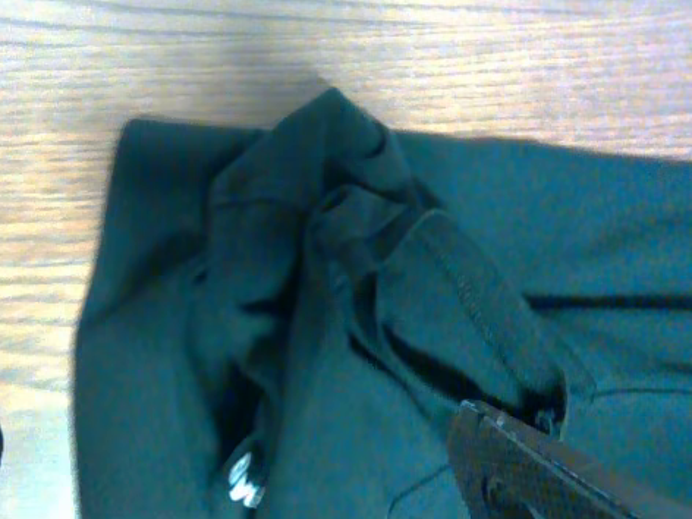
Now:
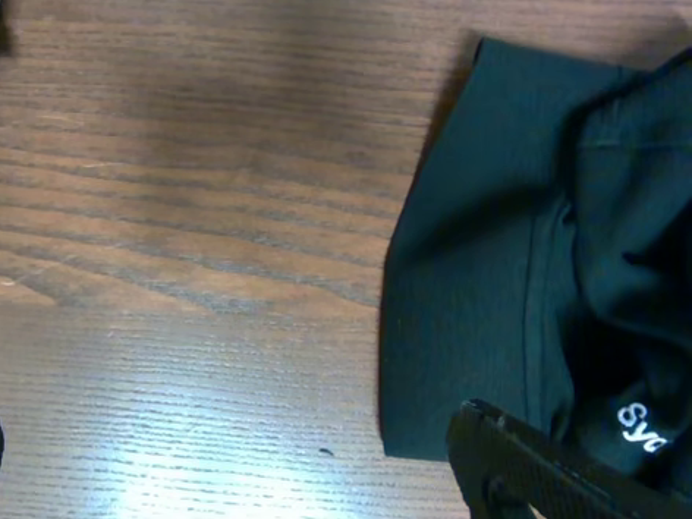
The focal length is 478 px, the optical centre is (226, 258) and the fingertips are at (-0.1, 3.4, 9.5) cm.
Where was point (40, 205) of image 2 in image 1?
out of view
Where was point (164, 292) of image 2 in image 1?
[44, 389]
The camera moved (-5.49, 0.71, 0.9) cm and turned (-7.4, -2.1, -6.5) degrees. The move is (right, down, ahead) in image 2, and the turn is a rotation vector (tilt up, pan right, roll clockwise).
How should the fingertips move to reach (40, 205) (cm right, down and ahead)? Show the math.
In image 1: out of view, so can't triangulate
Depth ≈ 23.3 cm
Right of the camera = (x - centre x) * depth / focal length = (40 - 226) * 23.3 / 478 = -9.1 cm
Down from the camera = (y - centre y) * depth / focal length = (205 - 258) * 23.3 / 478 = -2.6 cm
From the fingertips = (right, down, depth) - fingertips = (-9.1, -2.6, 23.3) - (-0.1, 3.4, 9.5) = (-9.0, -6.0, 13.8) cm
Is that point where the fingertips would close? no
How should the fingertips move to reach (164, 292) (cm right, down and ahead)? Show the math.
In image 1: (44, 389)
Lens distortion: small
With the camera's turn undone = (44, 389) rotated by (7.4, 2.1, 6.5) degrees = (58, 304)
Shift in x = 58 - 164 = -106 px
Pixels from centre = 58 - 226 = -168 px
Depth = (focal length * move right - pixels from centre * move ahead) / shift = (478 * (-5.49) - (-168) * 0.9) / (-106) = (-2624.22 - (-151.2)) / (-106) = -2473.02 / (-106) = 23.3 cm
Right of the camera = (x - centre x) * depth / focal length = (164 - 226) * 23.3 / 478 = -3.0 cm
Down from the camera = (y - centre y) * depth / focal length = (292 - 258) * 23.3 / 478 = 1.7 cm
From the fingertips = (right, down, depth) - fingertips = (-3.0, 1.7, 23.3) - (-0.1, 3.4, 9.5) = (-2.9, -1.7, 13.8) cm
Is that point where the fingertips would close? no
